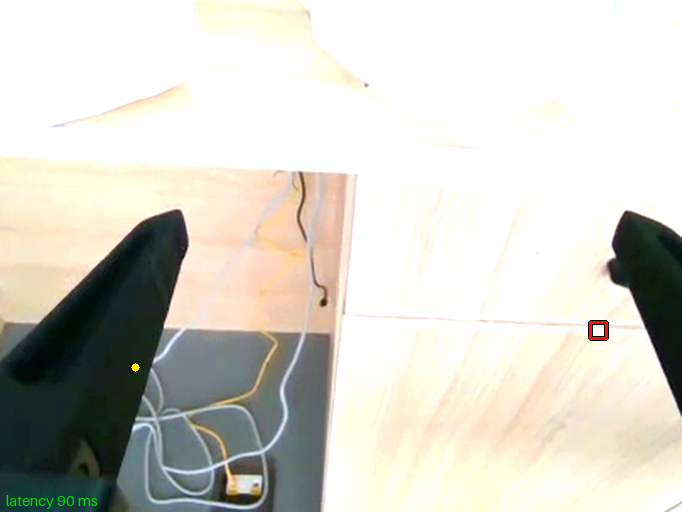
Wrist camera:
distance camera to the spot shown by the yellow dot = 10 centimeters
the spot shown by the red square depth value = 39 centimeters
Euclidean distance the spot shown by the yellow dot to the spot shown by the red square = 36 centimeters
